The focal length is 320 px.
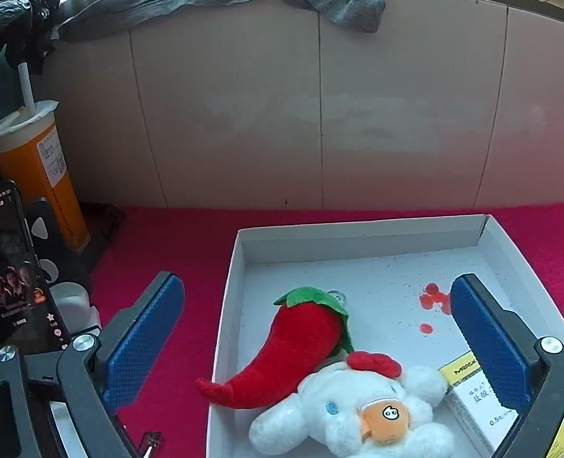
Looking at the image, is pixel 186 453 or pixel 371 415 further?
pixel 186 453

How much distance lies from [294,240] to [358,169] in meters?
0.12

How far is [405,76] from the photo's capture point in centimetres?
27.3

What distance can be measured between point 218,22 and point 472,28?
0.25 m

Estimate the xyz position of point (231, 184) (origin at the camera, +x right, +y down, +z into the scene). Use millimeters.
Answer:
(-59, -51, 369)

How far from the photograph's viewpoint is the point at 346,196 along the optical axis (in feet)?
1.21

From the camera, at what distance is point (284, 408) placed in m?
0.17

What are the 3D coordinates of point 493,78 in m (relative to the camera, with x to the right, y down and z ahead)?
(0.222, -0.155, 0.257)

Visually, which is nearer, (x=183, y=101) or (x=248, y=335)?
(x=248, y=335)

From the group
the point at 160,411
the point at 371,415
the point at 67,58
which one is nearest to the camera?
the point at 371,415

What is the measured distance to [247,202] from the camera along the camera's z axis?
1.258 feet

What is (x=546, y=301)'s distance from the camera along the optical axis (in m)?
0.19

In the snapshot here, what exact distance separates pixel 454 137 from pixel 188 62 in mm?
296

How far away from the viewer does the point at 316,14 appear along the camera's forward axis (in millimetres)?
245

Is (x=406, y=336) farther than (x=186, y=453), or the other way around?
(x=406, y=336)

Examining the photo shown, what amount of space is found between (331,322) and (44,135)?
0.30 meters

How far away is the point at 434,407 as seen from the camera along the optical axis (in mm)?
174

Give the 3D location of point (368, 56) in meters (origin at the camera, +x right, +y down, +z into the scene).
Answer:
(0.081, -0.163, 0.266)

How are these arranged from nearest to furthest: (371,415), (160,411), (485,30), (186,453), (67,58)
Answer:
(371,415) < (186,453) < (160,411) < (485,30) < (67,58)

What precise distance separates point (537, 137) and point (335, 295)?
312mm

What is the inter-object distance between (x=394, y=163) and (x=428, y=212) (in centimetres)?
8.0

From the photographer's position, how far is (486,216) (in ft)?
0.92

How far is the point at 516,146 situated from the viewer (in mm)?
301
